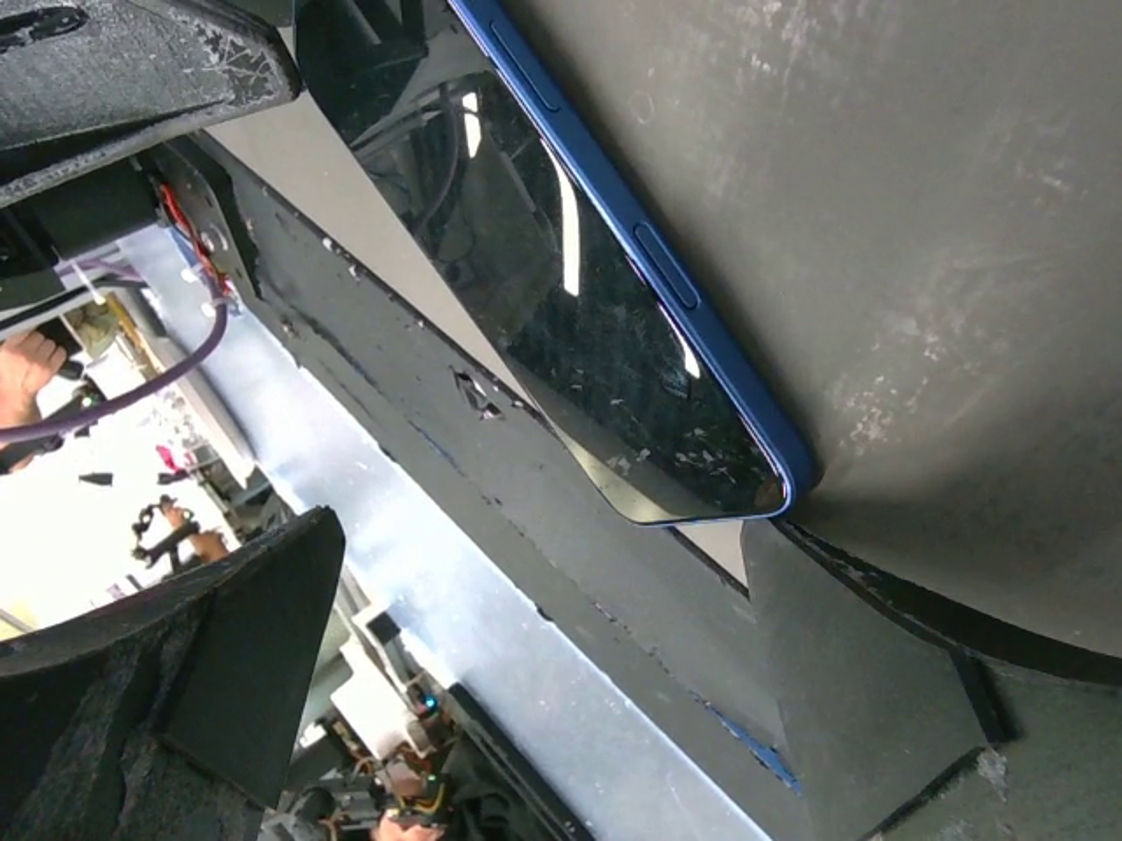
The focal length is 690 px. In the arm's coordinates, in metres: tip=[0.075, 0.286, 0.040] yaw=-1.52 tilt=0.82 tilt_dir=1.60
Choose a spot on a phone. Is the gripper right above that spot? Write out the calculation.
Phone: pixel (442, 100)
Spot straight below the gripper: (617, 462)
Offset right in the picture ≈ -0.055 m
Offset up in the picture ≈ 0.065 m
Picture right, in the arm's axes = (cos(yaw), sin(yaw)) = (cos(-1.52), sin(-1.52)) = (0.051, -0.999)
Picture up, in the arm's axes = (-sin(yaw), cos(yaw)) = (0.999, 0.051)
Move = offset right · picture right + offset up · picture up = -0.055 · (0.051, -0.999) + 0.065 · (0.999, 0.051) = (0.062, 0.058) m
Target = tip + move = (0.075, 0.286) + (0.062, 0.058) = (0.137, 0.344) m
Length of the move = √(0.062² + 0.058²) = 0.085 m
Lined up (within 0.02 m)? 0.085 ≥ 0.02, so no
